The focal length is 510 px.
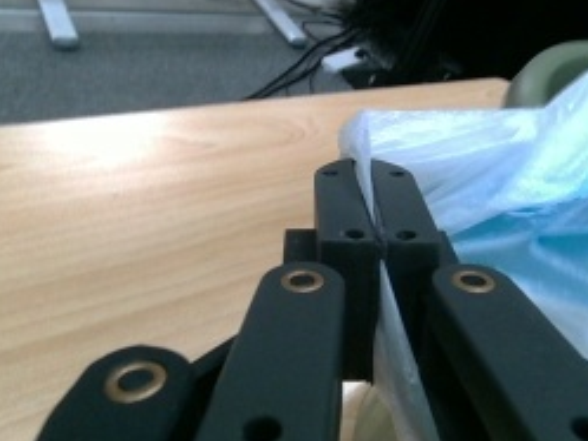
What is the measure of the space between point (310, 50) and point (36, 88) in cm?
90.5

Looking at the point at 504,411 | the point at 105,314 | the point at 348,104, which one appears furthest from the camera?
the point at 348,104

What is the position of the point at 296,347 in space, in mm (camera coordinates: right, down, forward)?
(0, 16, 63)

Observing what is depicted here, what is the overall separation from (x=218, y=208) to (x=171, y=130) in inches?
3.27

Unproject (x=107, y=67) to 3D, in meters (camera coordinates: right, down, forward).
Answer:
(-0.511, -0.423, 1.443)

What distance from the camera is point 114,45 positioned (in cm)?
151.9

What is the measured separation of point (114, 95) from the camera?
1372mm

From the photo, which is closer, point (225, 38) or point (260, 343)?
point (260, 343)

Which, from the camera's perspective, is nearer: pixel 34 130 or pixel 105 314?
pixel 105 314

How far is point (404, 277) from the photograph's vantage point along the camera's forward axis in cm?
8.5

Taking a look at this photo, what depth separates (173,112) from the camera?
40.7 centimetres

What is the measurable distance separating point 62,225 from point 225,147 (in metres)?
0.13

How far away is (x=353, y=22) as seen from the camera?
2.01 m

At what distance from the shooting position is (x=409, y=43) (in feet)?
5.24

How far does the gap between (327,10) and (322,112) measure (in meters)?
1.79

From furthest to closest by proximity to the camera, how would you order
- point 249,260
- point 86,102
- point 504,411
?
point 86,102, point 249,260, point 504,411

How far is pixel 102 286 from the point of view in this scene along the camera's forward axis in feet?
0.95

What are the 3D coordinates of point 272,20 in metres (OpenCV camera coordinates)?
(-0.074, -0.728, 1.862)

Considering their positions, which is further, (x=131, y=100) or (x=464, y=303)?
(x=131, y=100)

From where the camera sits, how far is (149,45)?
1.57m

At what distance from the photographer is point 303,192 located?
0.39 metres

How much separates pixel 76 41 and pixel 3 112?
1.083 ft

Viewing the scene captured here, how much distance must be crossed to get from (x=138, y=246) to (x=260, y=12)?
1.78 m
